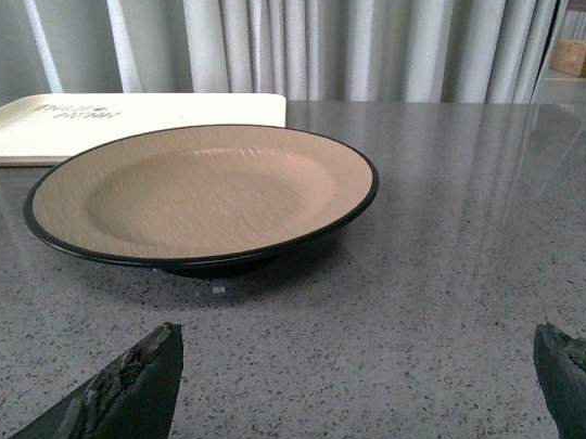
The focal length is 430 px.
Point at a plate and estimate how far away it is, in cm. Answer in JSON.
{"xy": [181, 201], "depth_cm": 31.6}
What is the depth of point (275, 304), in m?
0.248
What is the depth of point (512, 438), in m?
0.175
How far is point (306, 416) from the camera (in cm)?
18.3
